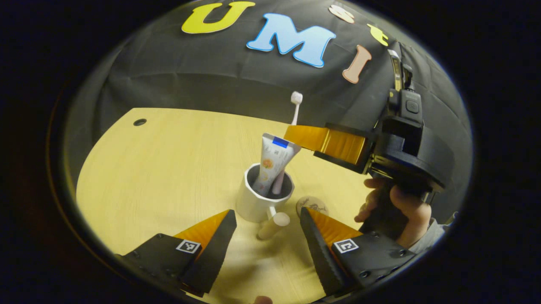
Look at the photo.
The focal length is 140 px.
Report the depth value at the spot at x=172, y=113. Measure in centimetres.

49.2

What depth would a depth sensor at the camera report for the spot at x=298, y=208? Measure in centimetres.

31.7

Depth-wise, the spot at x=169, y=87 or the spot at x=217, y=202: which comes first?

spot at x=217, y=202

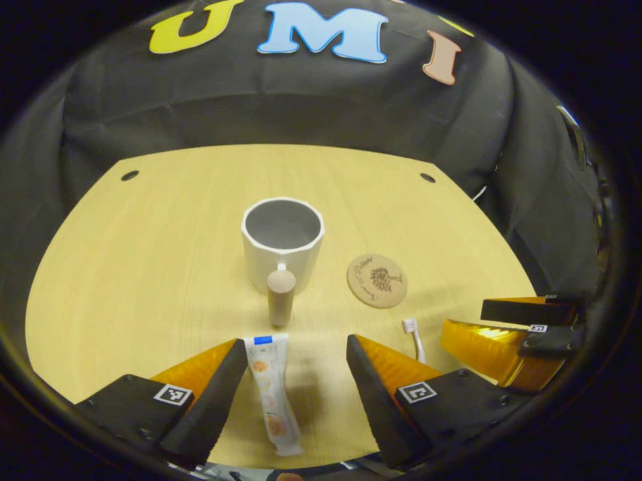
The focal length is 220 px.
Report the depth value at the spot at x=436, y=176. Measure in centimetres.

67.4

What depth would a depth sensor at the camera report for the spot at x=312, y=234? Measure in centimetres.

24.3

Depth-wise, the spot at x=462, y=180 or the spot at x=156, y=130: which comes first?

spot at x=156, y=130

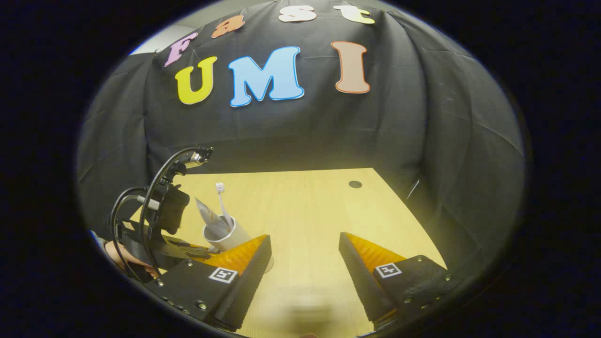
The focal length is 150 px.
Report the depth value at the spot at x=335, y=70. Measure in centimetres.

46.0

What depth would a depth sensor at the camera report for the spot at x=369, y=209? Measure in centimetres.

43.4

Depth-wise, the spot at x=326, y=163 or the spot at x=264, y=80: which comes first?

spot at x=264, y=80

